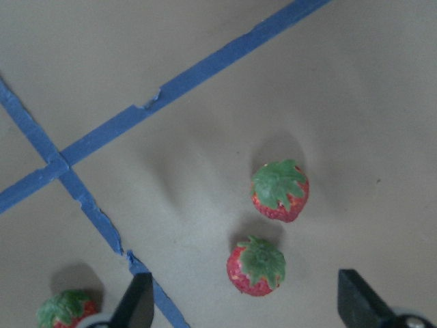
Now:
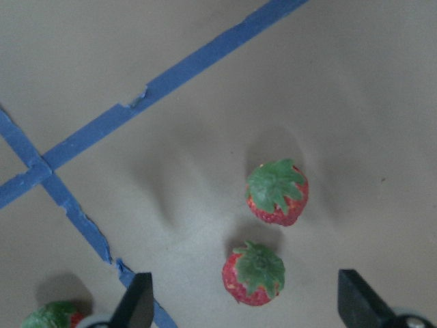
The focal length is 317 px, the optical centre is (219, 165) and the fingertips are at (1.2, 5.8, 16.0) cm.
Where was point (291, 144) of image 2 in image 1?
[294, 145]
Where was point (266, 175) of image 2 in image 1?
[270, 174]
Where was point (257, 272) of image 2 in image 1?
[259, 265]
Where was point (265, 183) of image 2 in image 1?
[269, 181]
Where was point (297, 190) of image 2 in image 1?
[299, 189]
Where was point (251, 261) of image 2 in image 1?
[254, 254]
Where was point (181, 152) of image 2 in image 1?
[191, 151]
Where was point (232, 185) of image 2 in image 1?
[237, 183]
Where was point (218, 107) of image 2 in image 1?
[226, 110]
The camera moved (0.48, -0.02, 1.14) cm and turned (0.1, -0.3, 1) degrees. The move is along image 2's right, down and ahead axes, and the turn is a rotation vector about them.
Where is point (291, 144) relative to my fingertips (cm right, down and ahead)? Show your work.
In image 1: (294, 145)
Lens distortion: small
With the camera's turn undone = (294, 145) rotated by (-0.1, 0.3, -1) degrees = (295, 144)
Shift in x = 295 − 291 = 4 px, too small to triangulate
Depth by eye ≈ 17.0 cm
Right of the camera = (x − centre x) × depth ÷ focal length = (291 − 219) × 17.0 ÷ 317 = 3.9 cm
Down from the camera = (y − centre y) × depth ÷ focal length = (144 − 165) × 17.0 ÷ 317 = -1.1 cm
From the fingertips = (right, down, depth) − fingertips = (3.9, -1.1, 17.0) − (1.2, 5.8, 16.0) = (2.7, -6.9, 1.0) cm
If I closed now, would that point be between the fingertips? no
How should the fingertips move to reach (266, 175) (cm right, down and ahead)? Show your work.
In image 1: (270, 174)
Lens distortion: small
With the camera's turn undone = (270, 174) rotated by (-0.1, 0.3, -1) degrees = (272, 174)
Shift in x = 272 − 266 = 6 px, too small to triangulate
Depth by eye ≈ 14.9 cm
Right of the camera = (x − centre x) × depth ÷ focal length = (266 − 219) × 14.9 ÷ 317 = 2.2 cm
Down from the camera = (y − centre y) × depth ÷ focal length = (175 − 165) × 14.9 ÷ 317 = 0.5 cm
From the fingertips = (right, down, depth) − fingertips = (2.2, 0.5, 14.9) − (1.2, 5.8, 16.0) = (1.0, -5.3, -1.1) cm
If I closed now, would that point be between the fingertips? no
